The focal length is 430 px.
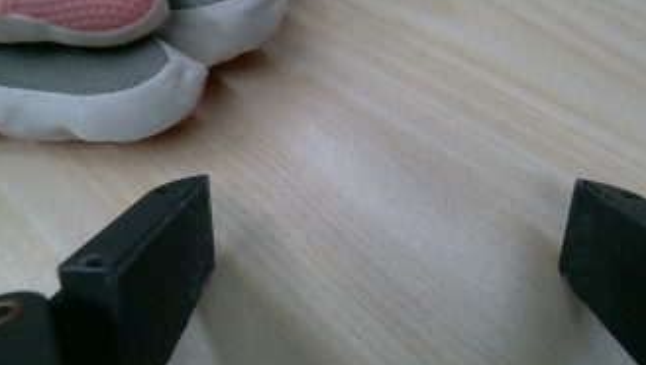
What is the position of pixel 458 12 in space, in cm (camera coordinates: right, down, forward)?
(4.6, -5.7, 13.9)

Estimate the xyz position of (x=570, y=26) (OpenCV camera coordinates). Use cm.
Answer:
(8.2, -5.2, 13.5)

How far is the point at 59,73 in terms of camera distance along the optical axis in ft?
0.353

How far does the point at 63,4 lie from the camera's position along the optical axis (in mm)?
97

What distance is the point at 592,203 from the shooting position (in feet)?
0.242

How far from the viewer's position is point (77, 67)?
0.108m

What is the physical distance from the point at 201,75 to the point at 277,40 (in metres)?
0.035

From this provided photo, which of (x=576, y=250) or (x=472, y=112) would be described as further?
(x=472, y=112)

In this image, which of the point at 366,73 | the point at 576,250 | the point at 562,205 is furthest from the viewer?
the point at 366,73

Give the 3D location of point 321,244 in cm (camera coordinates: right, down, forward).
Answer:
(0.0, 1.5, 10.7)

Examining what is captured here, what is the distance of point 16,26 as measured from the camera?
0.100m

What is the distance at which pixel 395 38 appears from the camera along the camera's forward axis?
13.5cm

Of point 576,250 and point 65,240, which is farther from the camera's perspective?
point 65,240

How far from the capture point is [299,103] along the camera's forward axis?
0.126 m

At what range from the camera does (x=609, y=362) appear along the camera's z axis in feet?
0.301

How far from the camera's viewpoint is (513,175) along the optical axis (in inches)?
4.42

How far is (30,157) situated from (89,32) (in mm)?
44

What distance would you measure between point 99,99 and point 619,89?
5.71 inches

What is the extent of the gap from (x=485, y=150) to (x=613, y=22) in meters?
0.071

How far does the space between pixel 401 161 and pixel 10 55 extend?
0.342 feet

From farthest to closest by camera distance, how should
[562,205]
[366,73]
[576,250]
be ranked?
[366,73] → [562,205] → [576,250]

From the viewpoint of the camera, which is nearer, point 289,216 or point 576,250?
point 576,250

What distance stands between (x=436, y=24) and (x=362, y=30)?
25 mm
